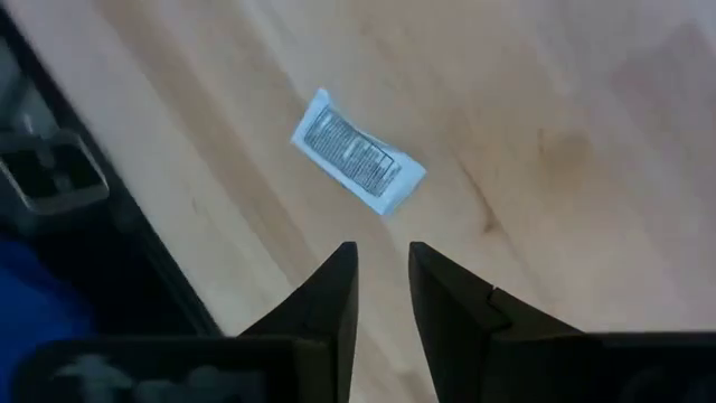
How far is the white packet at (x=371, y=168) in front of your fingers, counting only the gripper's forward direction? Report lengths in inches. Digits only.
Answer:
2.6
